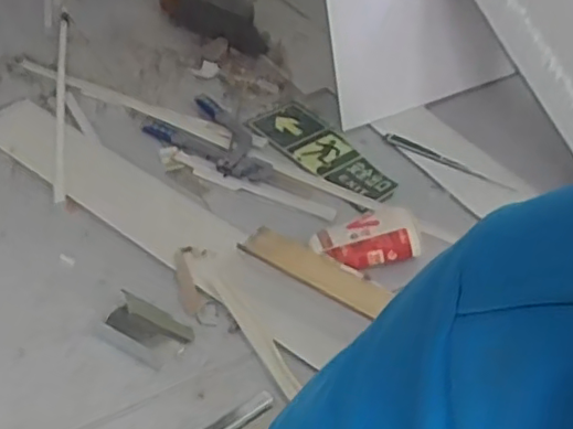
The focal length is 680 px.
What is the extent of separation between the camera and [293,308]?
0.939 m

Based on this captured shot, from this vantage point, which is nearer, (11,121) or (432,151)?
(432,151)

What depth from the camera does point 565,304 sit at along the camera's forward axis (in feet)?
0.624

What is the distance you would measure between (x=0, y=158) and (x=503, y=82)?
0.916 meters

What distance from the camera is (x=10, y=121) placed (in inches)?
49.87

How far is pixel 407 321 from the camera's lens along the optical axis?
0.827 feet

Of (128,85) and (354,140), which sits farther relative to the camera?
(128,85)

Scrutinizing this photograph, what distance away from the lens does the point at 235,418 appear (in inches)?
32.46

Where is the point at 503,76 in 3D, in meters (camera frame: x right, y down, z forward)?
(0.405, -0.257, 1.272)

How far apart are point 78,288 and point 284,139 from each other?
463 mm

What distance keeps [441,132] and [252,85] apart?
411 mm

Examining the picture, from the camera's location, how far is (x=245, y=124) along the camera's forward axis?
4.263ft

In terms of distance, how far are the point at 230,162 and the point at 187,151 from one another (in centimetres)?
9.6

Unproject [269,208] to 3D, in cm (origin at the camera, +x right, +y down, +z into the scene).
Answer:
(-2.8, -0.9, 112.7)

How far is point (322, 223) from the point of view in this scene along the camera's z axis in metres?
1.108

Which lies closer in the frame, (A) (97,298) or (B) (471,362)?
(B) (471,362)

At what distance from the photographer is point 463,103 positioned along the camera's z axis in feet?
4.203

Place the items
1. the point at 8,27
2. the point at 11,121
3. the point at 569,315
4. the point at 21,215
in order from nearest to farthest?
1. the point at 569,315
2. the point at 21,215
3. the point at 11,121
4. the point at 8,27

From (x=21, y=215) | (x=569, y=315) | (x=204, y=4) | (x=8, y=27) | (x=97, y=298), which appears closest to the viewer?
(x=569, y=315)

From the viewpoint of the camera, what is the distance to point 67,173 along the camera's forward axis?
3.902 feet

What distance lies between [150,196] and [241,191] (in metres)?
0.164

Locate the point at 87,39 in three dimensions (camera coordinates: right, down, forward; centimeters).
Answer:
(-45.1, -39.8, 154.9)

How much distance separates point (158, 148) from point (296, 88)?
30.4cm
